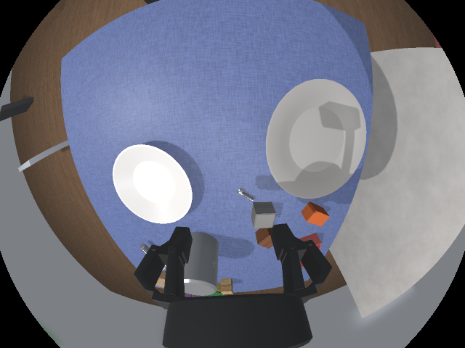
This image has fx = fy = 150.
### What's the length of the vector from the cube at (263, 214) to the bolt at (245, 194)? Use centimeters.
Approximately 4.3 cm.

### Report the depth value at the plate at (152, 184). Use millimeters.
227 mm or so.

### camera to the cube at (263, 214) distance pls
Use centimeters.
Maybe 22.4 cm.

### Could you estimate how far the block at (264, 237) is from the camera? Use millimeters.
Its depth is about 254 mm.

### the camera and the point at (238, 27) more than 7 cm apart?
yep

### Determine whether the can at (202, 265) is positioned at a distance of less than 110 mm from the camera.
nope

